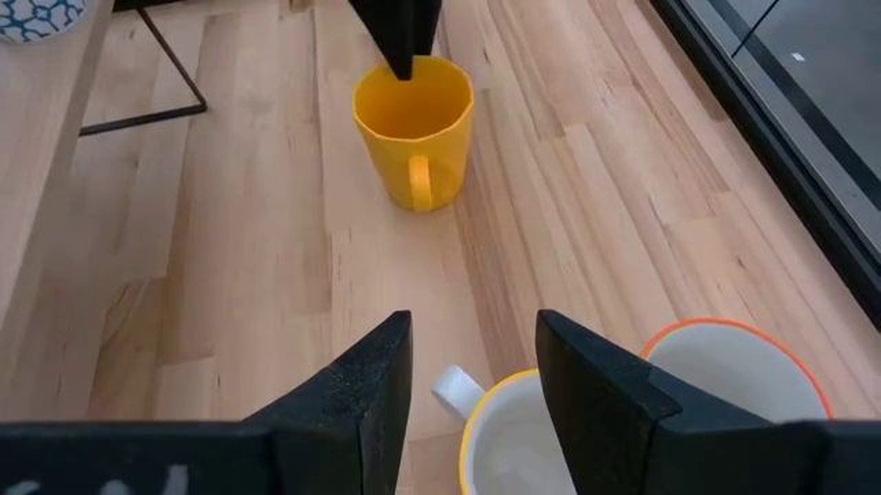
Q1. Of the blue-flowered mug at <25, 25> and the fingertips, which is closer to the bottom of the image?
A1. The fingertips

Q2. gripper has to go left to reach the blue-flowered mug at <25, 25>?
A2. Yes

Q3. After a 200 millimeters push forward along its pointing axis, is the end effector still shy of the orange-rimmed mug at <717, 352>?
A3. No

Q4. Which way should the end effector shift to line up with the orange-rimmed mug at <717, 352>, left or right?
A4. right

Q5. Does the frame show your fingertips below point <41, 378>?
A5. No

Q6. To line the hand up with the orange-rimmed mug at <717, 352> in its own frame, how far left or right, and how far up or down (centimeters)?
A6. 13.5 to the right, then 7.5 down

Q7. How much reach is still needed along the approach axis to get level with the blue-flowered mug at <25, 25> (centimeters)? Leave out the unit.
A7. 23.1

